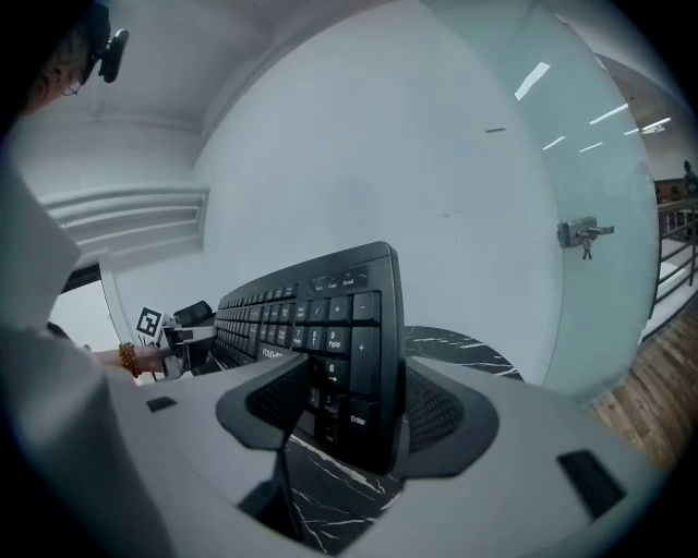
<question>Has the point at <443, 316> got more than 59 inches of space between it and the camera? Write 1 for yes and 0 for no.</question>
<answer>0</answer>
<question>Has the point at <454, 310> got more than 10 inches of space between it and the camera? Write 1 for yes and 0 for no.</question>
<answer>1</answer>
<question>Has the point at <473, 222> got more than 10 inches of space between it and the camera? Write 1 for yes and 0 for no.</question>
<answer>1</answer>
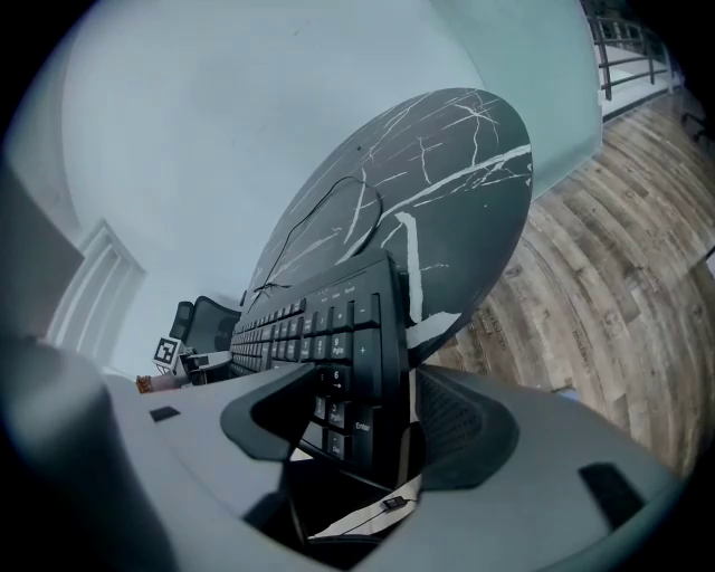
<question>Has the point at <477, 320> got more than 20 inches of space between it and the camera? Write 1 for yes and 0 for no.</question>
<answer>1</answer>
<question>Has the point at <315, 144> got more than 14 inches of space between it and the camera? Write 1 for yes and 0 for no.</question>
<answer>1</answer>
<question>Has the point at <388, 248> got more than 10 inches of space between it and the camera? Write 1 for yes and 0 for no.</question>
<answer>0</answer>
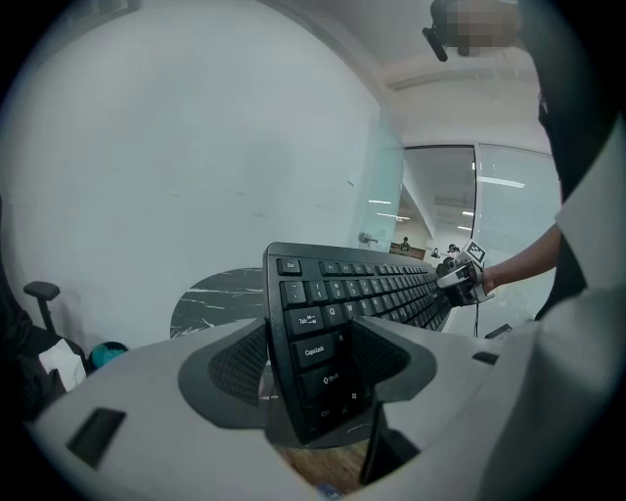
<question>Has the point at <337, 291> got more than 3 inches of space between it and the camera? Write 1 for yes and 0 for no.</question>
<answer>1</answer>
<question>Has the point at <339, 242> got more than 22 inches of space between it and the camera? Write 1 for yes and 0 for no.</question>
<answer>1</answer>
<question>Has the point at <231, 142> got more than 50 inches of space between it and the camera? Write 1 for yes and 0 for no.</question>
<answer>0</answer>
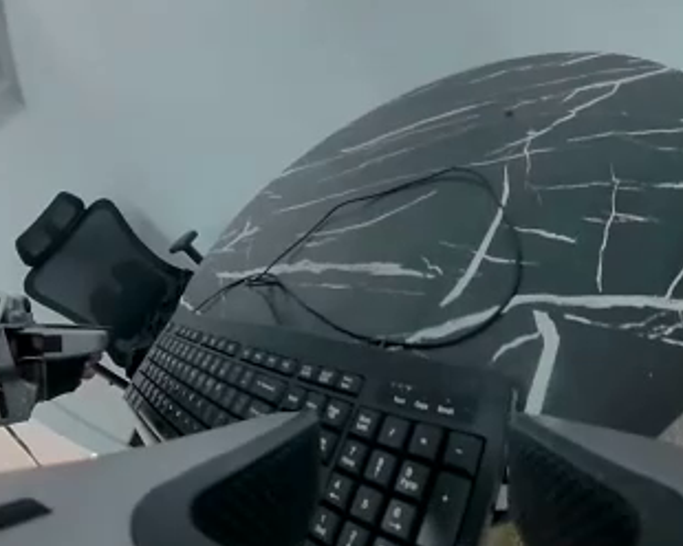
<question>Has the point at <283, 73> got more than 23 inches of space between it and the camera? Write 1 for yes and 0 for no.</question>
<answer>1</answer>
<question>Has the point at <560, 60> got more than 10 inches of space between it and the camera? Write 1 for yes and 0 for no.</question>
<answer>1</answer>
<question>Has the point at <95, 243> got more than 40 inches of space between it and the camera? Write 1 for yes and 0 for no.</question>
<answer>1</answer>
